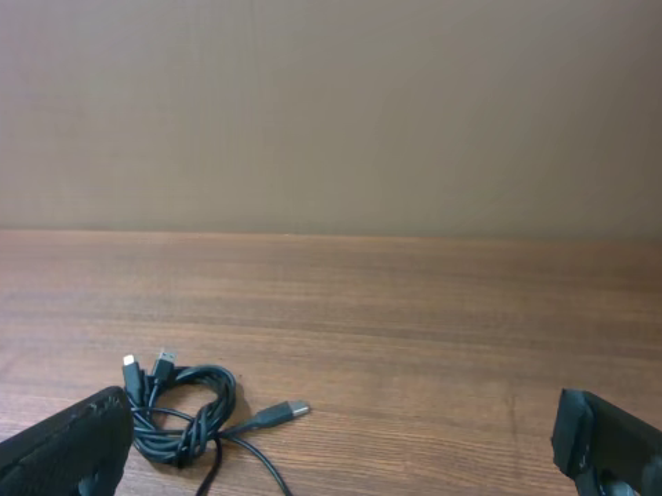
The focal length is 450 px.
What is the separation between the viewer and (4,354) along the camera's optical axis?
43.9cm

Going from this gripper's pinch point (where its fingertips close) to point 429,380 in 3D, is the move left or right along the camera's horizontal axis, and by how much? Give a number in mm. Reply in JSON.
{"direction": "right", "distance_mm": 78}

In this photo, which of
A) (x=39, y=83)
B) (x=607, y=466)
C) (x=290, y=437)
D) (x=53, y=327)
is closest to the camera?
(x=607, y=466)

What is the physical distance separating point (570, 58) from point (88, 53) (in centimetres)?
62.2

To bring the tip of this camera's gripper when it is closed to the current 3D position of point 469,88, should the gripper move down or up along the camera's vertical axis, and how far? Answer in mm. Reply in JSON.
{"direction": "up", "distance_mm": 233}

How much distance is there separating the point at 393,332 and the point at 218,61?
16.51 inches

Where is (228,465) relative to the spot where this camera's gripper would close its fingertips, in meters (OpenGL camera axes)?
(-0.073, -0.114, -0.212)

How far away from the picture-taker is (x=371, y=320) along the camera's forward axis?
0.45 m

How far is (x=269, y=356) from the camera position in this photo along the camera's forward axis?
1.347 ft

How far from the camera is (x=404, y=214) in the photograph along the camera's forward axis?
2.083 feet

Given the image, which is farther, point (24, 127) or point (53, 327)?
point (24, 127)

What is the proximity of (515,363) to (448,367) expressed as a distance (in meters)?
0.06

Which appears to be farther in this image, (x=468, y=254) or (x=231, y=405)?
(x=468, y=254)

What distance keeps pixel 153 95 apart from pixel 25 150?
0.800 feet

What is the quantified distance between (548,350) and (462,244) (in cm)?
22.9

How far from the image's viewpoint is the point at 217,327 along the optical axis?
45.8 cm

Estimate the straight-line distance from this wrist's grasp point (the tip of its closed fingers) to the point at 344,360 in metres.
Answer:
0.31

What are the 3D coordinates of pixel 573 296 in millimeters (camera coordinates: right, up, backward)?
(258, -52, -464)

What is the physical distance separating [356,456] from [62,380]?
27.1 centimetres

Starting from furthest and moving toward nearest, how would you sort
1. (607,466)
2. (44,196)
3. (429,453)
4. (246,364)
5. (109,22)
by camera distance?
1. (44,196)
2. (109,22)
3. (246,364)
4. (429,453)
5. (607,466)

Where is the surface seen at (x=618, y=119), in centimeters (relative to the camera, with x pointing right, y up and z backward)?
(35.4, 15.8, -53.0)

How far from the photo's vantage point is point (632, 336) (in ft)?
1.31

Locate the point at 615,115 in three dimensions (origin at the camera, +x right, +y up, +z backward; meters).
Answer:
(0.349, 0.163, -0.528)

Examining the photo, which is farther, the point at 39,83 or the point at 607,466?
the point at 39,83

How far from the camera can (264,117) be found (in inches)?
24.11

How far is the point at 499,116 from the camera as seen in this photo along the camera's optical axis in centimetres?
55.5

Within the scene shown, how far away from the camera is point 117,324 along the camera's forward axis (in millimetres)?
476
